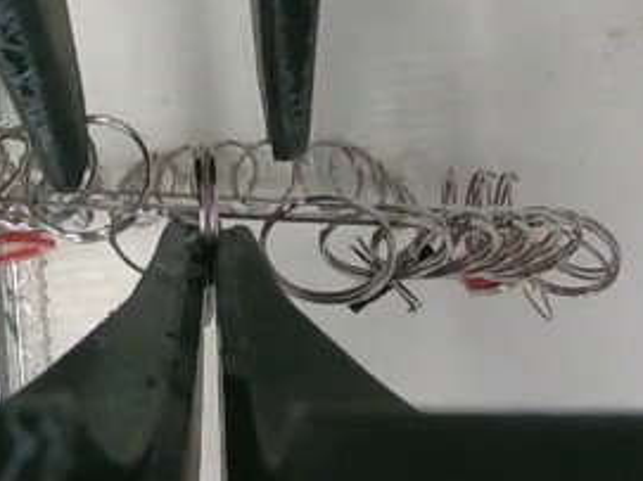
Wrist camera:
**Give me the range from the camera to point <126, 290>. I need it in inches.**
11.8 in, roughly.

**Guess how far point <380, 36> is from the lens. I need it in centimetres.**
The depth is 29.2 cm.

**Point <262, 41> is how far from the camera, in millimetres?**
Point <262, 41> sits about 123 mm away.

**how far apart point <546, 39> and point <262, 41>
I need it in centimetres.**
18.7 cm

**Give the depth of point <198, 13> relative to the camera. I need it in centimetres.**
29.4 cm from the camera.

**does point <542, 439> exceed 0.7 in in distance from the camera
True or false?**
true

